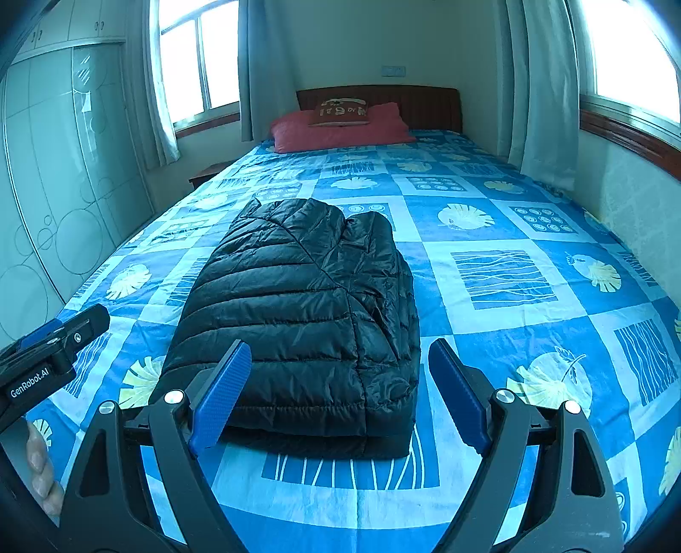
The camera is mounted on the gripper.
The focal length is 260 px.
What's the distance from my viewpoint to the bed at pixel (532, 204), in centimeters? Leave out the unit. 58.4
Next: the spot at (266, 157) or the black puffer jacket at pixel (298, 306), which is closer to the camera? black puffer jacket at pixel (298, 306)
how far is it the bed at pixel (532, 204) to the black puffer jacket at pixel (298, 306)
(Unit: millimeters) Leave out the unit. 726
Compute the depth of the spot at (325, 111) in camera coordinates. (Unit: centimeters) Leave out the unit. 135.8
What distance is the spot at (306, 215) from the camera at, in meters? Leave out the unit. 0.350
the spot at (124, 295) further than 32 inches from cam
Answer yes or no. No.
